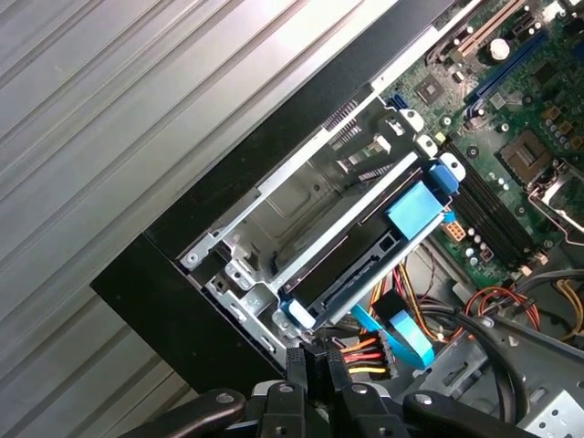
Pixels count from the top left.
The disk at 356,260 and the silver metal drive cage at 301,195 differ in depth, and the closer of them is the disk.
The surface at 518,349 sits 29 cm from the camera.
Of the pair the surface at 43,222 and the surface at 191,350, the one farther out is the surface at 43,222.
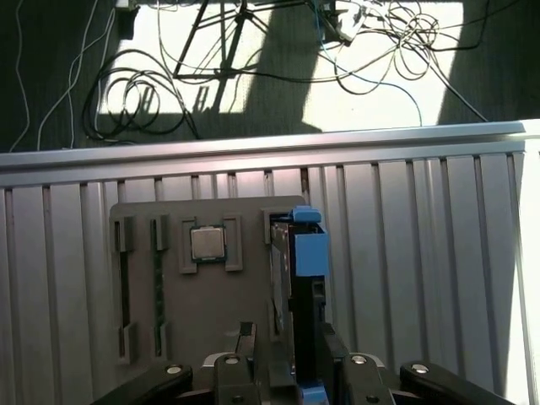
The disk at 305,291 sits 21 cm from the camera.
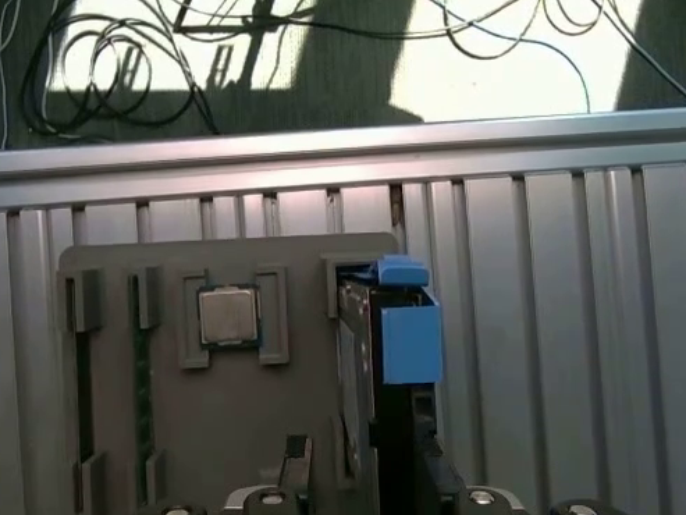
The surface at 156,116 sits 118 cm from the camera.
